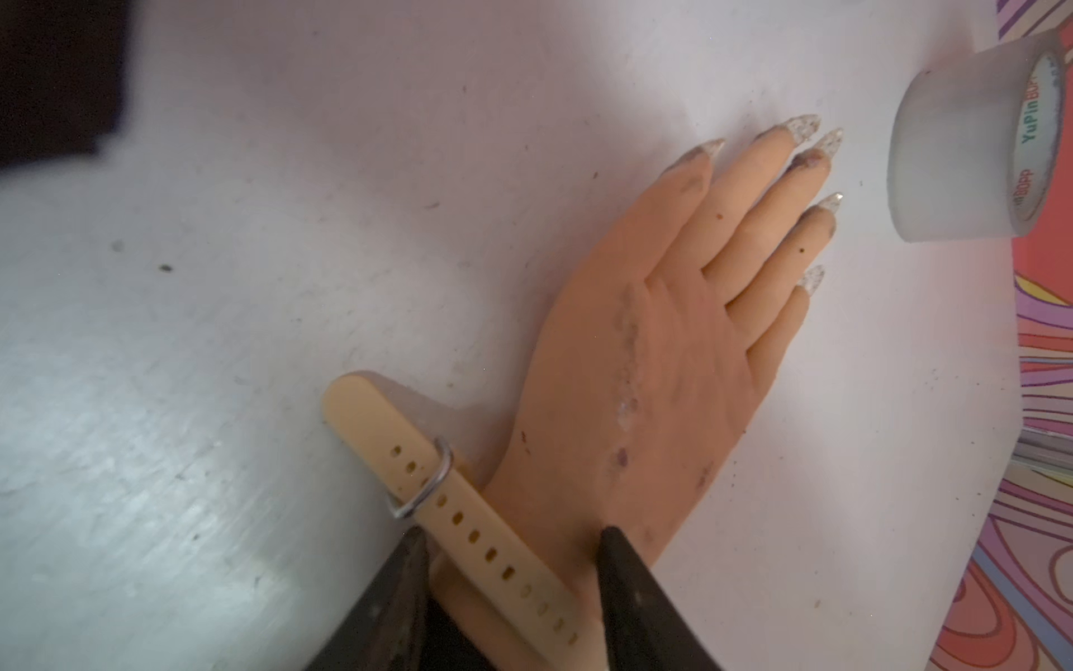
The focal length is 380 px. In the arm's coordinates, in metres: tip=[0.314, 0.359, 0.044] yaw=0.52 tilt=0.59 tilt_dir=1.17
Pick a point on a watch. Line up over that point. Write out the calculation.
Watch: at (373, 417)
Spot straight below the gripper: (522, 549)
Gap right in the picture ≈ -0.033 m
Gap up in the picture ≈ 0.031 m
Picture right, in the arm's axes = (cos(yaw), sin(yaw)) = (cos(0.52), sin(0.52)) = (0.868, 0.497)
Picture up, in the arm's axes = (-sin(yaw), cos(yaw)) = (-0.497, 0.868)
Move = gap right × picture right + gap up × picture up = -0.033 × (0.868, 0.497) + 0.031 × (-0.497, 0.868) = (-0.044, 0.011) m
Target = tip + move = (0.314, 0.359) + (-0.044, 0.011) = (0.270, 0.370) m
Length of the move = √((-0.044)² + 0.011²) = 0.045 m
Lined up before the move (within 0.02 m)? 0.045 ≥ 0.02, so no
